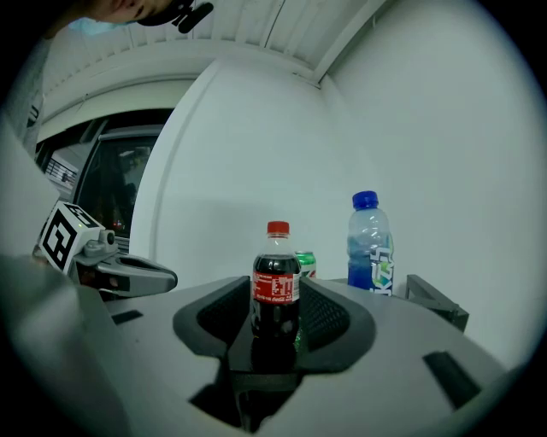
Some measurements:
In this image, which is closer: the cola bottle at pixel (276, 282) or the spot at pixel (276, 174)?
The cola bottle at pixel (276, 282).
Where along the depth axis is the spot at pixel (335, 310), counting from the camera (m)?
0.063 m.
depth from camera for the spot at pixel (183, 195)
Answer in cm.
42.2 cm.
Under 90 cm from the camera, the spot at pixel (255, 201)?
Yes.
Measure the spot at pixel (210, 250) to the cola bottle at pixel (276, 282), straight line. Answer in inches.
14.7 in.
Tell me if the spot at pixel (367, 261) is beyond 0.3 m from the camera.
No.
